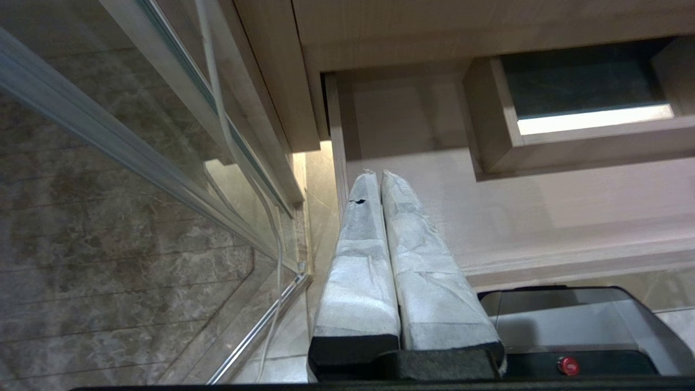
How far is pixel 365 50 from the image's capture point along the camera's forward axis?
458mm

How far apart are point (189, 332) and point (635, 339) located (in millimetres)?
844

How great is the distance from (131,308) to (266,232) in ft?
1.569

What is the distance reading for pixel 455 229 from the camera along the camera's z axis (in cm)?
60.5

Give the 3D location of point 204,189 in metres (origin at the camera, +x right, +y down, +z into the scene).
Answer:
(-0.127, -0.011, 0.313)

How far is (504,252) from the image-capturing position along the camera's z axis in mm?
595

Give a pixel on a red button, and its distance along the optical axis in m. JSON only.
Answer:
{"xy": [568, 365], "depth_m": 0.547}

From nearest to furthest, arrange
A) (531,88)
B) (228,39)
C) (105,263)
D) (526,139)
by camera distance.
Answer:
(228,39) < (526,139) < (531,88) < (105,263)

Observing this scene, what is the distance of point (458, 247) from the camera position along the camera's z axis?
0.597m

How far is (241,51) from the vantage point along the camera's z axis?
0.375m

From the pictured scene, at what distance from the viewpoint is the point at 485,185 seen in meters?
0.624

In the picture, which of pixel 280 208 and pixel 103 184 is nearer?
pixel 280 208

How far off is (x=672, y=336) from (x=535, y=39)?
531mm

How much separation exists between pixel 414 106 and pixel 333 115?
0.679 feet

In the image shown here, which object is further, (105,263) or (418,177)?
(105,263)

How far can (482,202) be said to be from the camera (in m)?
0.617

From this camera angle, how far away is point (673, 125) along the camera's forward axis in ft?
1.731

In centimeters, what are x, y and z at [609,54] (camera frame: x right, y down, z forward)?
(55.9, -31.3, 72.9)
